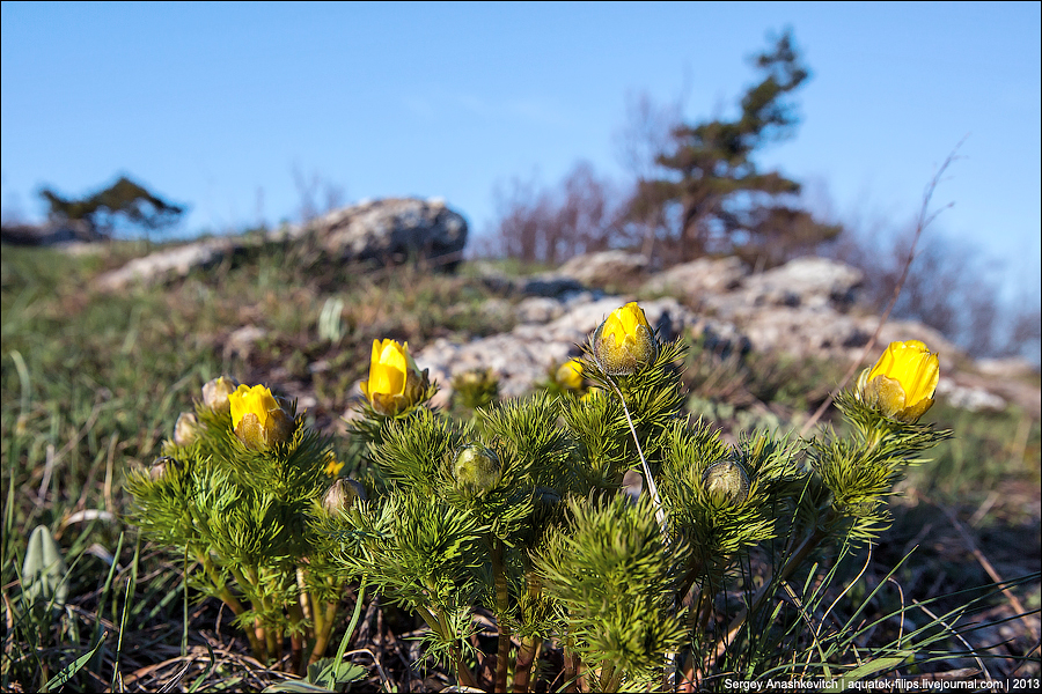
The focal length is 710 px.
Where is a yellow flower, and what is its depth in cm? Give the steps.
Location: (901, 382)
Opposite edges: (874, 407), (930, 352)
Size in the image = sqrt((930 - 874)^2 + (407 - 352)^2) = 78 px
Actual size: about 3.5 cm
Depth = focal length * actual size / size in the image = 710 * 3.5 / 78 = 31.9 cm
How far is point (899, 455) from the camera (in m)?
0.322
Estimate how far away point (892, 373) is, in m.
0.317
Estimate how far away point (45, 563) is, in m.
0.420
